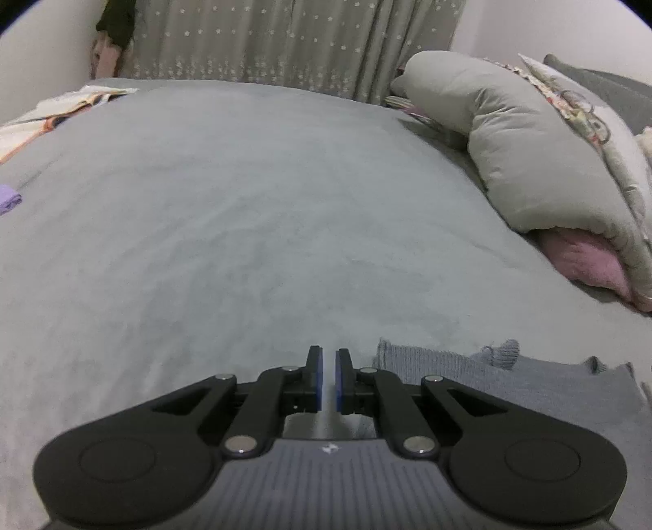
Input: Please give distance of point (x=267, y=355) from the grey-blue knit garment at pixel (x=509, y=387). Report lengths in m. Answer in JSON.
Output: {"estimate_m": 0.173}
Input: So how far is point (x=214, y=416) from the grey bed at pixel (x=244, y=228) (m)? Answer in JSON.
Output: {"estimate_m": 0.229}
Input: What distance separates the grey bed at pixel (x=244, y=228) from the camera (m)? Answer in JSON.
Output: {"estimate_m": 0.277}
